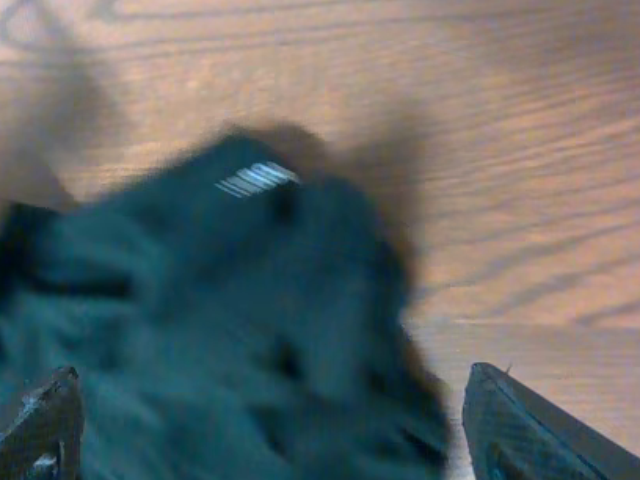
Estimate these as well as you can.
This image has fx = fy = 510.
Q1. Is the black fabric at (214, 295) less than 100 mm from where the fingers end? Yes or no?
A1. No

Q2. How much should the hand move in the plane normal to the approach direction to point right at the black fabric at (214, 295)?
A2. Left 37 mm, down 110 mm

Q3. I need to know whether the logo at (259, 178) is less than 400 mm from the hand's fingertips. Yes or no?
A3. Yes

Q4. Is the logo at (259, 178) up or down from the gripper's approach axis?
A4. Down

